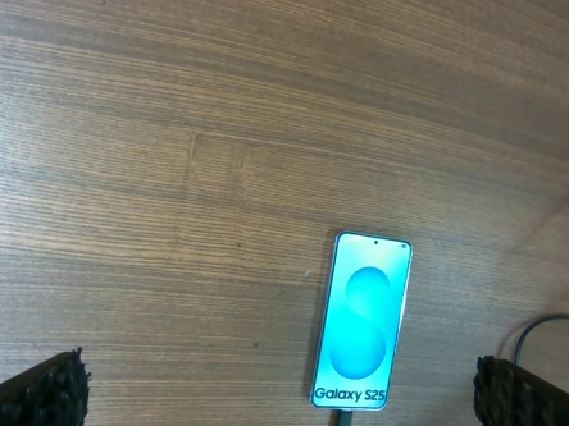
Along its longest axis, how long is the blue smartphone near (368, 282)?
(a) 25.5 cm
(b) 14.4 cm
(b) 14.4 cm
